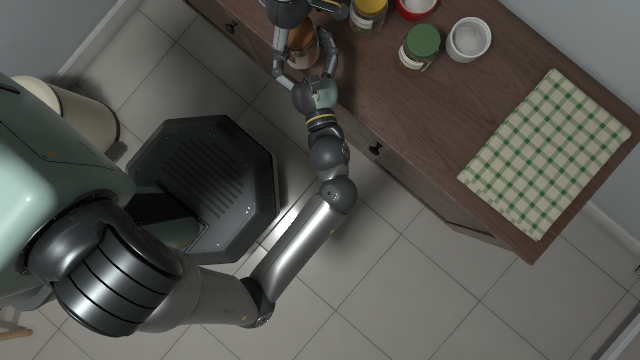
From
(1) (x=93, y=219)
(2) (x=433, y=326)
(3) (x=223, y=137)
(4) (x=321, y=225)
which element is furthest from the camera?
(2) (x=433, y=326)

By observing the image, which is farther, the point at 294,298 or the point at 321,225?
the point at 294,298

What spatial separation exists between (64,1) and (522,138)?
1495mm

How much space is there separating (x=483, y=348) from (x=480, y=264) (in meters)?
0.329

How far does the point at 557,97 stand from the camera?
0.886 metres

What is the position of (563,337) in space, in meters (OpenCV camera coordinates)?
(0.950, 0.615, 1.519)

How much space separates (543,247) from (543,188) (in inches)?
5.28

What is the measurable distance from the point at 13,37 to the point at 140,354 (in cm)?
124.4

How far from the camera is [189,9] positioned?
1.603 m

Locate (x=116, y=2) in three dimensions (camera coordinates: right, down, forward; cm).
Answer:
(-79.1, -69.0, 151.2)

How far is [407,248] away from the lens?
1549 millimetres

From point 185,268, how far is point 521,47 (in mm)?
857

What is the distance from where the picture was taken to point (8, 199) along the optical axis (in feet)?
1.278

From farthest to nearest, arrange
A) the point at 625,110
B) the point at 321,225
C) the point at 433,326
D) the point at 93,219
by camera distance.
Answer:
the point at 433,326 > the point at 625,110 > the point at 321,225 > the point at 93,219

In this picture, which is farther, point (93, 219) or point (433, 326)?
point (433, 326)

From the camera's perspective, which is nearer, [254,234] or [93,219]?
[93,219]

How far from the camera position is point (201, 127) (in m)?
1.335

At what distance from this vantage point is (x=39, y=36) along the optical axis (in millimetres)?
1343

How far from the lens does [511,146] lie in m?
0.888

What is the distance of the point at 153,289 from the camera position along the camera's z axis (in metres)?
0.442

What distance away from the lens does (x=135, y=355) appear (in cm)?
158.2

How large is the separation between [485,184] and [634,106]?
374mm

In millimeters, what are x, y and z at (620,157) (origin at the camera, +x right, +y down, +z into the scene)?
(681, -51, 882)
